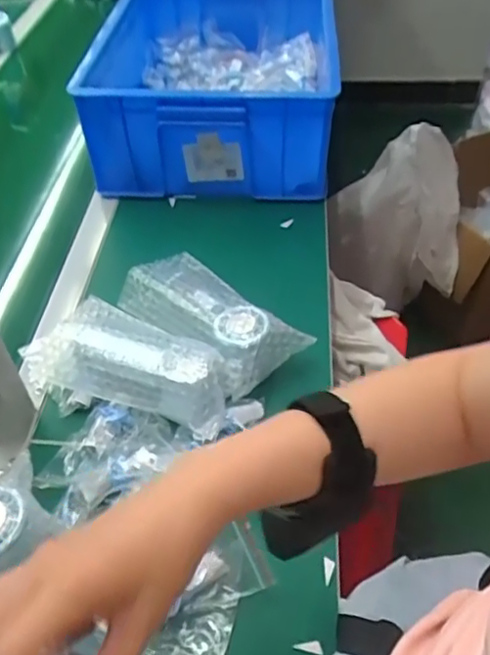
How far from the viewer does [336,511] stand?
35.9 cm

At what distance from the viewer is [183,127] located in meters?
0.754

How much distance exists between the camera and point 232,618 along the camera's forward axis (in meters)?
0.470

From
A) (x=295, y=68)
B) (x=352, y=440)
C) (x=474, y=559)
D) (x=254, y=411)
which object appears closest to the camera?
(x=352, y=440)

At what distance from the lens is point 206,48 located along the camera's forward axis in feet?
3.329

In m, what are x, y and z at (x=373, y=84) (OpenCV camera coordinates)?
(0.563, -1.066, 2.604)

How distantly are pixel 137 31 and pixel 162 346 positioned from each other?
2.068ft

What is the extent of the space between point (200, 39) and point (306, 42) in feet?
0.648

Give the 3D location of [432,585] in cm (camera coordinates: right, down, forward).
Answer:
(12.5, 17.2, 40.3)

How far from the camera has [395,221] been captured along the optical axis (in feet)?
4.301

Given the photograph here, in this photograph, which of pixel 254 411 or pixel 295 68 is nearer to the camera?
pixel 254 411

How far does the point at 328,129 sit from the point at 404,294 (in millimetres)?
889

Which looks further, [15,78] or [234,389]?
[15,78]

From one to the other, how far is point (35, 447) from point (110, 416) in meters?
0.082

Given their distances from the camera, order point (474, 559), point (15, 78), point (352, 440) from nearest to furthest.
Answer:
point (352, 440) → point (474, 559) → point (15, 78)

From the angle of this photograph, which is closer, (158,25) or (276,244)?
(276,244)

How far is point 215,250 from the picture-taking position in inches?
34.37

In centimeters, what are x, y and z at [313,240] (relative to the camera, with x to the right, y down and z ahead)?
(9.8, -12.5, 85.5)

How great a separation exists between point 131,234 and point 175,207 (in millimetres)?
79

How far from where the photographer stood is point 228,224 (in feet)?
2.773

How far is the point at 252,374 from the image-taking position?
0.586 m

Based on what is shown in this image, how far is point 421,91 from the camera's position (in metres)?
2.477

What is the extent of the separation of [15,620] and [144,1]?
0.963 m
